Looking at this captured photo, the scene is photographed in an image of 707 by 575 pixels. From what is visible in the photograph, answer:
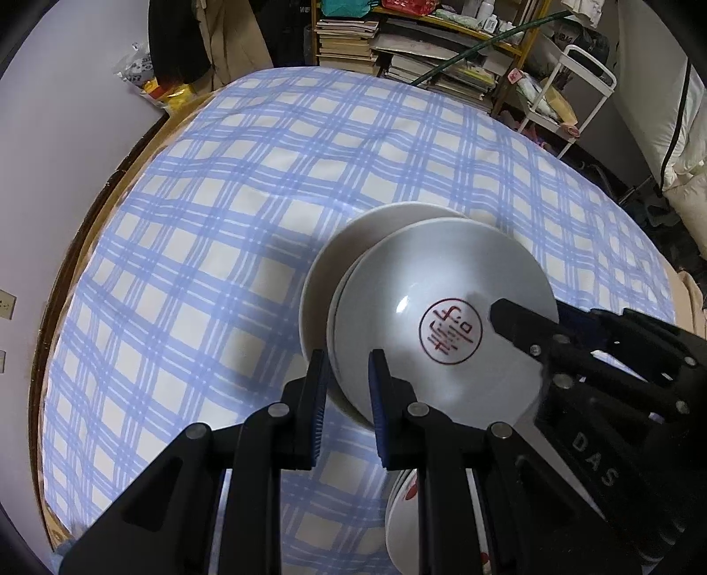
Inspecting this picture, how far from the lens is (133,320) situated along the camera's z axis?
0.597 feet

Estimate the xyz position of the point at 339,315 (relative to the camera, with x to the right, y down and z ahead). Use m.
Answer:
(-0.005, 0.013, 0.131)

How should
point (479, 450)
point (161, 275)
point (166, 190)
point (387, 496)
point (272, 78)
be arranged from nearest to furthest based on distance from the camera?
point (479, 450)
point (387, 496)
point (161, 275)
point (166, 190)
point (272, 78)

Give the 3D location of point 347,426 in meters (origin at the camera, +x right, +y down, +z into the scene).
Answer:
(-0.002, 0.096, 0.173)

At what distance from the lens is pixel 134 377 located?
0.549ft

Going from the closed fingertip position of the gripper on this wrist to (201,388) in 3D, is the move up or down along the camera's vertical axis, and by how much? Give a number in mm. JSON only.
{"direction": "down", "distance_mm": 39}

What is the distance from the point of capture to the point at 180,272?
0.20 metres

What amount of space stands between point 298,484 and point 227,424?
67 millimetres

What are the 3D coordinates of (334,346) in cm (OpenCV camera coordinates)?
(-0.7, 2.7, 12.7)

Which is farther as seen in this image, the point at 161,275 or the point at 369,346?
the point at 161,275

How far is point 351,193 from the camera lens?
225 mm

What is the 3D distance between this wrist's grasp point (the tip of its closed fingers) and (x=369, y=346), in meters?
0.01

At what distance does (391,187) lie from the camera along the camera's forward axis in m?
0.23

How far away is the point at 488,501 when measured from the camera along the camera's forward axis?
0.05 metres

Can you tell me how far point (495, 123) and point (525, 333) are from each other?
0.35m

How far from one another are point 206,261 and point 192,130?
222 mm

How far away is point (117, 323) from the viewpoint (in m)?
0.18

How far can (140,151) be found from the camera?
74.0cm

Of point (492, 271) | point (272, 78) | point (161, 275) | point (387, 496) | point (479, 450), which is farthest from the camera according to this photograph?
point (272, 78)

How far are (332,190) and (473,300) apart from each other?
0.491ft

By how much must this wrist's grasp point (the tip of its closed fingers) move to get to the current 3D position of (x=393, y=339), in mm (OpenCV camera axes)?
(23, -8, 10)

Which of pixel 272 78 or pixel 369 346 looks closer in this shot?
pixel 369 346

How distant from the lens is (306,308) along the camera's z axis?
0.461 feet

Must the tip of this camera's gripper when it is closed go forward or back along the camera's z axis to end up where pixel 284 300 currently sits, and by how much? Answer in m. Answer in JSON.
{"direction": "forward", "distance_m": 0.063}

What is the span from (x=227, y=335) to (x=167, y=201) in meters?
0.16

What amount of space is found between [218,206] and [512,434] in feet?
0.84
